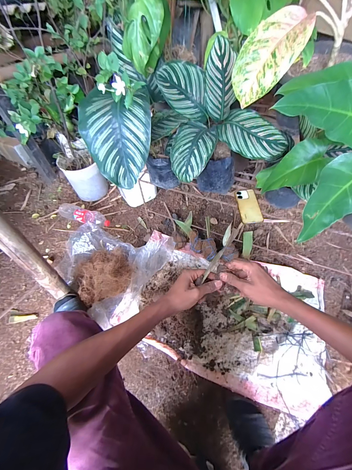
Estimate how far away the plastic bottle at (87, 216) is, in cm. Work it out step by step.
Opposite edges: (58, 208), (110, 224)
Real span parallel to the image plane ≈ 30.1 cm
Span in pixels = √((110 − 58)² + (224 − 208)²) = 54 px
Focal length ≈ 210 px
Distance from the camera = focal length × real span ÷ span in pixels = 210 × 30.1 ÷ 54 = 117.1 cm
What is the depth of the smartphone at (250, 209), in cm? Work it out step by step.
Opposite edges: (243, 189), (253, 223)
Real span parallel to the image plane ≈ 13.5 cm
Span in pixels = √((253 − 243)² + (223 − 189)²) = 35 px
Distance from the camera = focal length × real span ÷ span in pixels = 210 × 13.5 ÷ 35 = 81.0 cm
